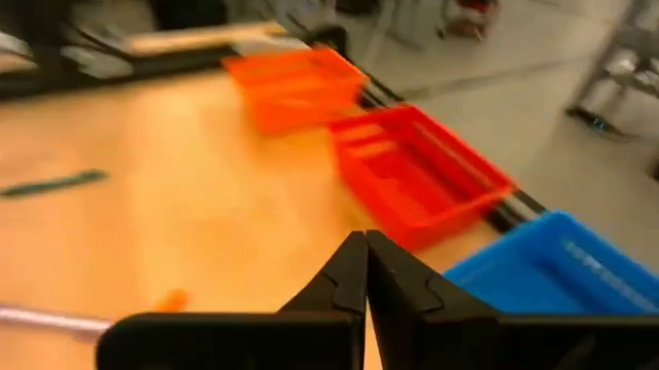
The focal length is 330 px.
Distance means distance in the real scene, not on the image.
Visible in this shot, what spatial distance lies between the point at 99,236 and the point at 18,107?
11.45 inches

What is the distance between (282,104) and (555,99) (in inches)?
104.57

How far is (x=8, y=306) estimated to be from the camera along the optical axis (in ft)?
0.785

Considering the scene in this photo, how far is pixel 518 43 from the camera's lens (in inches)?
126.08

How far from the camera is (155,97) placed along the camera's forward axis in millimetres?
469

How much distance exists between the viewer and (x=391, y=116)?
1.197 feet

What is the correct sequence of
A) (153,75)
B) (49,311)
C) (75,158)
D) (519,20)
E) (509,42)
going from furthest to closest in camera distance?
(519,20) → (509,42) → (153,75) → (75,158) → (49,311)

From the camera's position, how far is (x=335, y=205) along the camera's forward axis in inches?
13.04

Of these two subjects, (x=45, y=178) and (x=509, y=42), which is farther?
(x=509, y=42)

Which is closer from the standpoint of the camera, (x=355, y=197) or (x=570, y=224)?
(x=570, y=224)

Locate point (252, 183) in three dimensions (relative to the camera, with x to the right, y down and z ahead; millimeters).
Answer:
(-82, -4, 349)

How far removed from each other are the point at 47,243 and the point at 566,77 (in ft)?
10.973

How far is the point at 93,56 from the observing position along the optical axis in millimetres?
475

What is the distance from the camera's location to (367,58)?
2.790 meters

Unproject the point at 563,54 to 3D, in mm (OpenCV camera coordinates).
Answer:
(2129, -1213, 3027)

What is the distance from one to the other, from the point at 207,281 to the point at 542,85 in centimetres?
297.9

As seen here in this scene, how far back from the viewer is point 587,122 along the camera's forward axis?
84.82 inches

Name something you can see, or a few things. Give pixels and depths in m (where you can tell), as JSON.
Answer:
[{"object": "orange bin", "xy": [292, 87]}, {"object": "pale wooden table", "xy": [205, 195], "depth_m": 0.331}, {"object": "red bin", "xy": [416, 175], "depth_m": 0.366}, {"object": "dark green stick", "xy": [51, 184], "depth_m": 0.331}, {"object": "blue bin", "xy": [557, 272], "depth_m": 0.268}]
